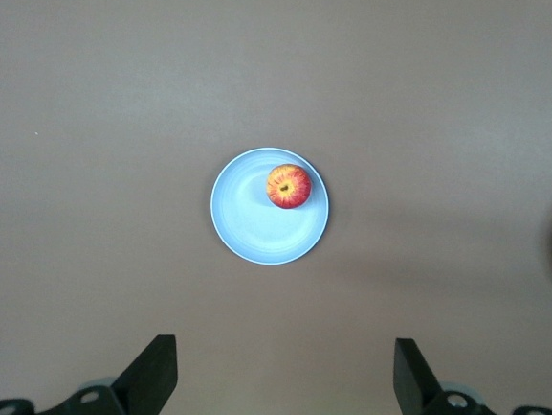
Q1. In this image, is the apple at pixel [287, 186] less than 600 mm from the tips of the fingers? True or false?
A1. True

